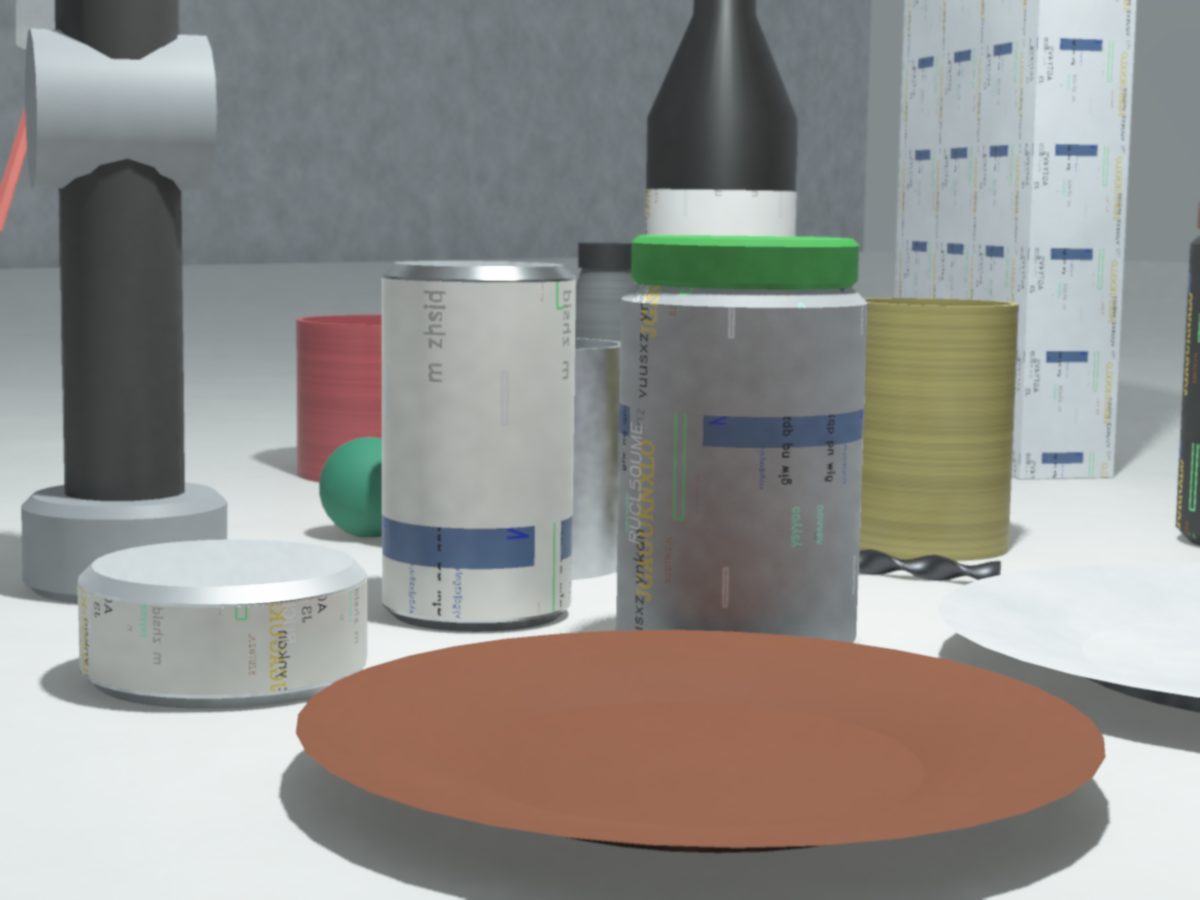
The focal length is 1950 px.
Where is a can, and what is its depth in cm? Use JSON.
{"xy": [221, 622], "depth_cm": 54.4}
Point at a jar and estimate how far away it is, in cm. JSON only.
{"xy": [741, 436], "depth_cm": 58.5}
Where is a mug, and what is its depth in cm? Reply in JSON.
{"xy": [938, 427], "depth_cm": 78.8}
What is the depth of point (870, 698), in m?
0.539
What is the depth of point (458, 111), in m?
4.615
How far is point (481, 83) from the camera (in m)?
4.667
